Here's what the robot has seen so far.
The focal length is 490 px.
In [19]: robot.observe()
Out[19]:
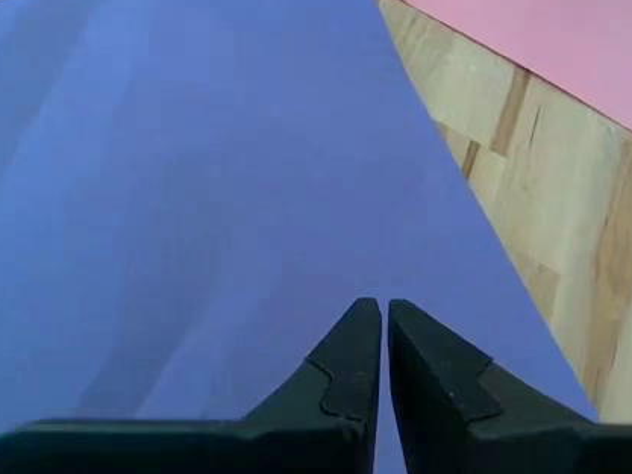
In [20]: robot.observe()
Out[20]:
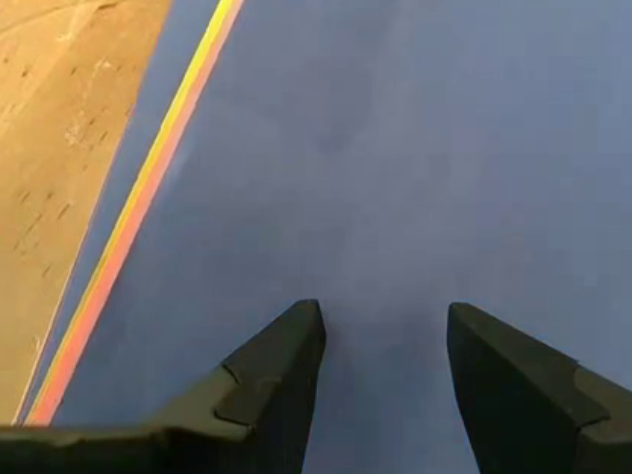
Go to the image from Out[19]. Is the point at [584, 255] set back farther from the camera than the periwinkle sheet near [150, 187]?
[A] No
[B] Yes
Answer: [B] Yes
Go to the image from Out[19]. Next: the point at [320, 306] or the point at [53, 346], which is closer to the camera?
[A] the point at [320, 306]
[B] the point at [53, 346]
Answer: [B] the point at [53, 346]
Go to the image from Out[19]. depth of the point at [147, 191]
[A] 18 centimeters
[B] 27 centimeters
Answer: [A] 18 centimeters
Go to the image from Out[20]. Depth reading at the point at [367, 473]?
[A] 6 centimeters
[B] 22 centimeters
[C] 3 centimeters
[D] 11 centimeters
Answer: [D] 11 centimeters
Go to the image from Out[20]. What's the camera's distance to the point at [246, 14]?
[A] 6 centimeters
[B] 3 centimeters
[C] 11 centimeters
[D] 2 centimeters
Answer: [C] 11 centimeters
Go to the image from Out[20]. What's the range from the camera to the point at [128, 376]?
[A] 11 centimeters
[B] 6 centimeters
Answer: [A] 11 centimeters
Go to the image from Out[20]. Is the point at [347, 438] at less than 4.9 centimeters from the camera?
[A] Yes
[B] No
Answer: [B] No
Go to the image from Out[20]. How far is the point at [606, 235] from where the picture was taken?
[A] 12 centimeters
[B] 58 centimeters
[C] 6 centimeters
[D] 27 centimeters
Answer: [A] 12 centimeters
